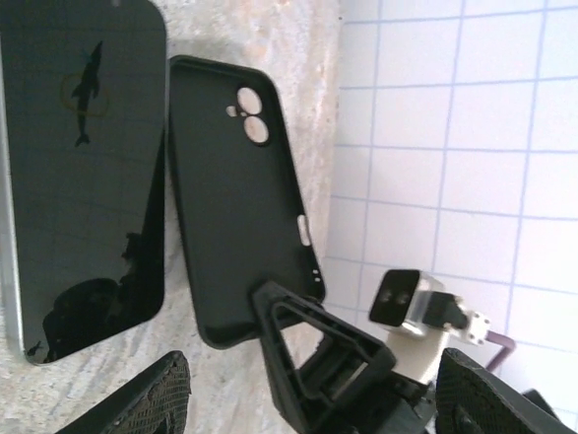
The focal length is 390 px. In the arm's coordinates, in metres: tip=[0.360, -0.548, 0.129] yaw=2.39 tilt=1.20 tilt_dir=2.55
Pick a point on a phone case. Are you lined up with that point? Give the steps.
Phone case: at (240, 197)
Spot straight below the gripper: (26, 299)
Offset right in the picture ≈ 0.111 m
Offset up in the picture ≈ 0.015 m
Picture right, in the arm's axes = (cos(yaw), sin(yaw)) = (cos(2.39), sin(2.39)) = (-0.731, 0.683)
Picture up, in the arm's axes = (-sin(yaw), cos(yaw)) = (-0.683, -0.731)
Move = offset right × picture right + offset up × picture up = 0.111 × (-0.731, 0.683) + 0.015 × (-0.683, -0.731) = (-0.091, 0.065) m
Target = tip + move = (0.360, -0.548) + (-0.091, 0.065) = (0.269, -0.483) m
Length of the move = √((-0.091)² + 0.065²) = 0.112 m
Lined up (within 0.02 m)? 0.112 ≥ 0.02, so no
